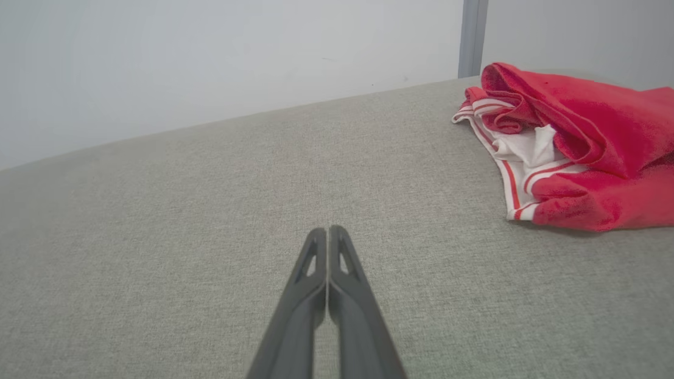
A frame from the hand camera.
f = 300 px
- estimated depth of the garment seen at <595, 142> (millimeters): 192
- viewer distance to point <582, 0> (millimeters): 628
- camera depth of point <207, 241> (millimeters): 230
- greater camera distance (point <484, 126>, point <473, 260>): point <484, 126>
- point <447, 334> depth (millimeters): 162
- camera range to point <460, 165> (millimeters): 256
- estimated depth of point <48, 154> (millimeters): 602
